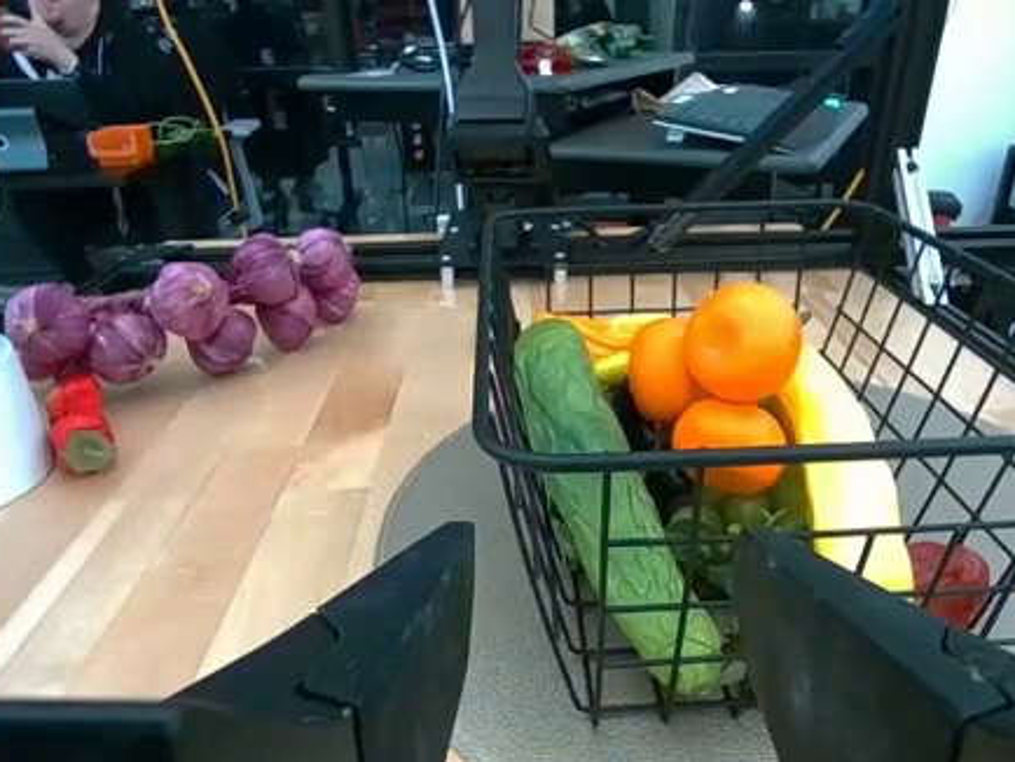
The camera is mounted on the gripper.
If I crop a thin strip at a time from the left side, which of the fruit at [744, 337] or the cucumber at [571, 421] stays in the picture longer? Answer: the fruit
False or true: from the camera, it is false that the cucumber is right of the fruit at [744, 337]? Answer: true
